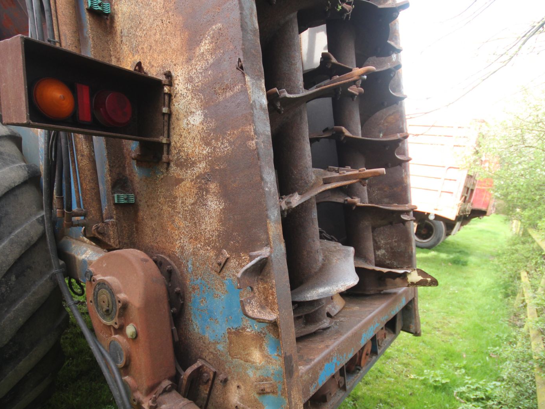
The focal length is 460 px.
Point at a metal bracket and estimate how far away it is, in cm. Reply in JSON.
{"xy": [251, 283], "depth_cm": 129.0}
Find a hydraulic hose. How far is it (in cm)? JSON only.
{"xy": [72, 304], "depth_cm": 161.5}
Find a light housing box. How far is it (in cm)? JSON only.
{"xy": [72, 74], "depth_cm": 125.6}
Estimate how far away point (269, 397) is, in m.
1.33
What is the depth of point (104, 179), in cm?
162.8
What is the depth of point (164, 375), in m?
1.43
